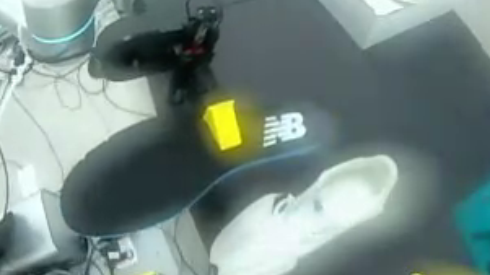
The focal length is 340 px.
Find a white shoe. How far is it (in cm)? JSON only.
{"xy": [264, 241], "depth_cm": 43.1}
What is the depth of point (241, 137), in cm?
30.8
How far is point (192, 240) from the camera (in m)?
1.175
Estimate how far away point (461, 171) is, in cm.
57.7
